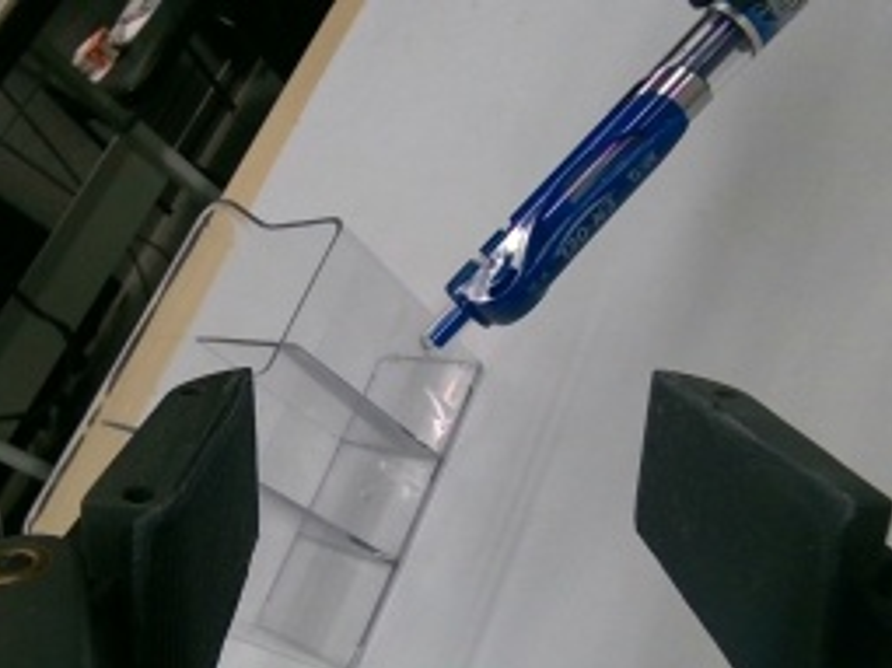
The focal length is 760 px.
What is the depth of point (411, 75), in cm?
43.6
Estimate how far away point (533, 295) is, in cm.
13.7
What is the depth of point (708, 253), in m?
0.252
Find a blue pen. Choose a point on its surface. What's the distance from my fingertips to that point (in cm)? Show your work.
Where the fingertips would meet: at (467, 470), depth: about 11.4 cm
Blue pen: at (501, 281), depth: about 13.6 cm
Ahead = object depth - fingertip depth = 13.6 - 11.4 = 2.2 cm
Right of the fingertips: about 0.8 cm
Down from the fingertips: about -3.2 cm
Total distance = sqrt(ahead^2 + right^2 + down^2) = sqrt(2.2^2 + 0.8^2 + (-3.2)^2) = 4.0 cm
